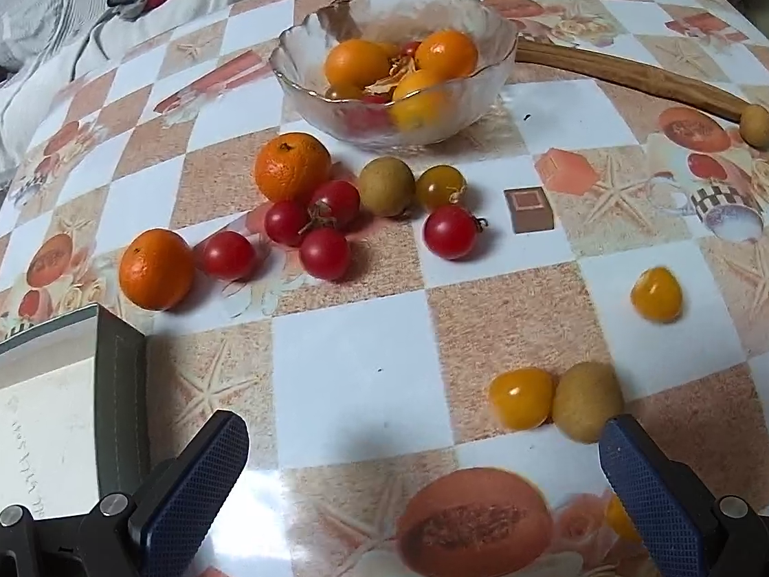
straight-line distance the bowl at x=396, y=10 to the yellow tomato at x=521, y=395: 9.3 inches.
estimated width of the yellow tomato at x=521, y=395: 0.9 inches.
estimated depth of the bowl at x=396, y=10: 8.9 inches.
